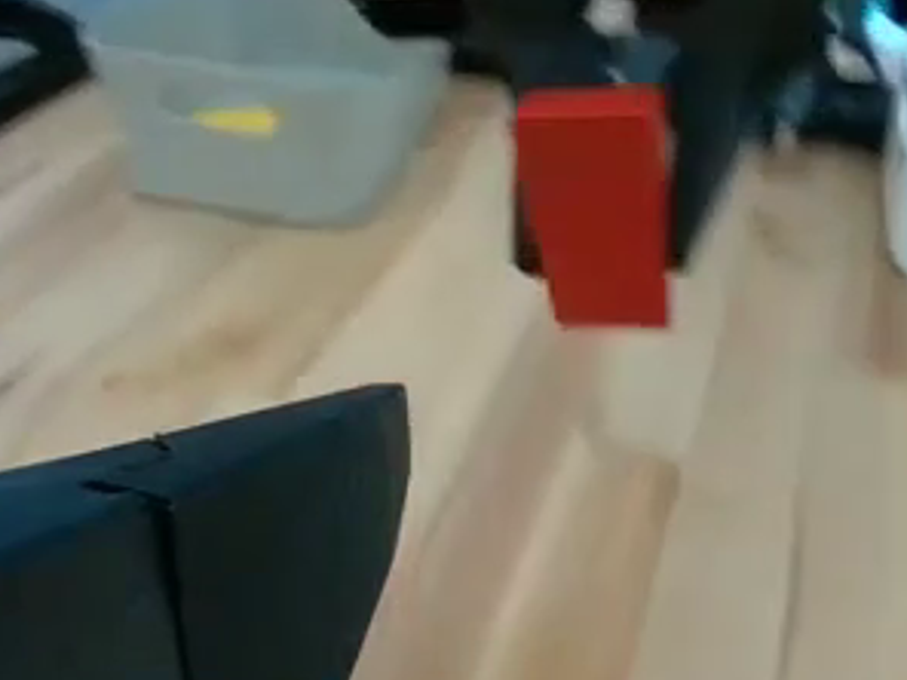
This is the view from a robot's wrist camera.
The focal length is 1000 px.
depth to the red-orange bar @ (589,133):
20.7cm
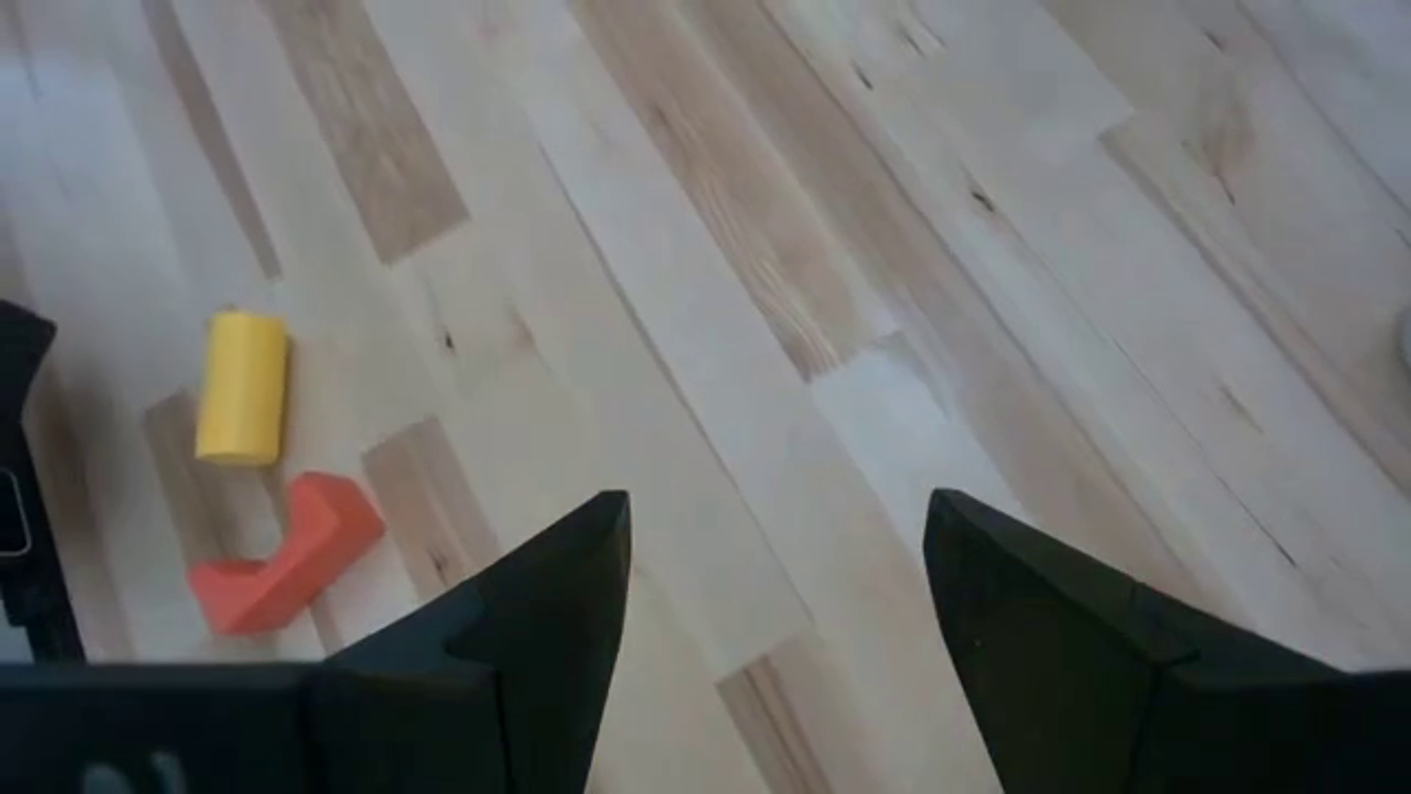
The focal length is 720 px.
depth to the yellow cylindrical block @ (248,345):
29.5cm
